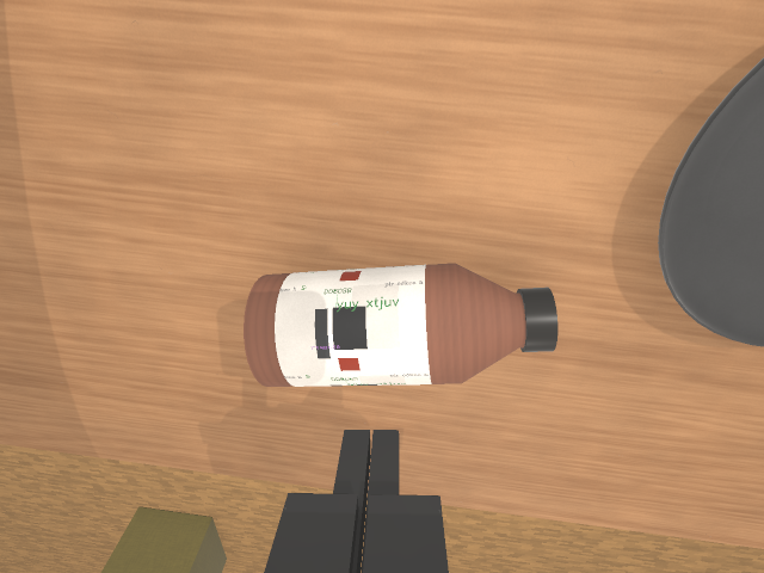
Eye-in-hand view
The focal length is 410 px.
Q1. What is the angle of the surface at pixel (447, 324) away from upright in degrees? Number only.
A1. 51

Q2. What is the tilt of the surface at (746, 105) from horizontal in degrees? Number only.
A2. 23

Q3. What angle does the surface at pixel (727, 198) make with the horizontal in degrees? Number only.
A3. 0

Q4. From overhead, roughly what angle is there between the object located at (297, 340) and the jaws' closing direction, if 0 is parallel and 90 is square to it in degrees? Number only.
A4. 6

